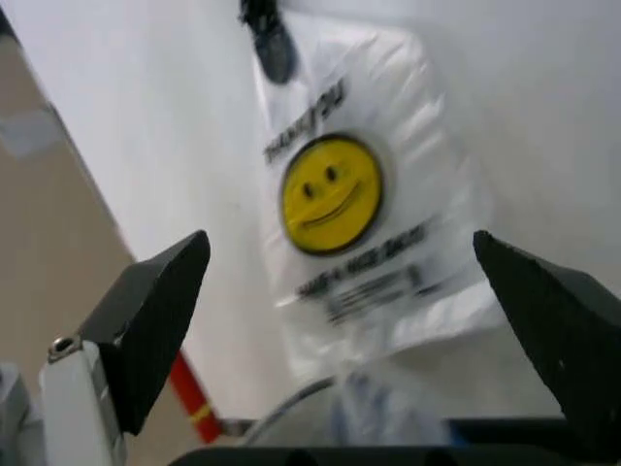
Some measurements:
Operator: Give an estimate of the distance between the surface at (341, 82) and the surface at (412, 291).
(1) 21.0 cm
(2) 10.6 cm
(3) 41.5 cm
Robot: 1
Operator: What is the direct line distance between the surface at (204, 329) and the surface at (308, 367)?
(1) 27.8 cm
(2) 45.9 cm
Robot: 2
Operator: Tell me if the surface at (341, 82) is nearer to the camera than 25 cm.
(1) No
(2) Yes
Robot: 1
Operator: Please report the distance between the lens and the surface at (281, 364).
(1) 67.2 cm
(2) 15.5 cm
(3) 7.5 cm
(4) 32.3 cm
Robot: 1
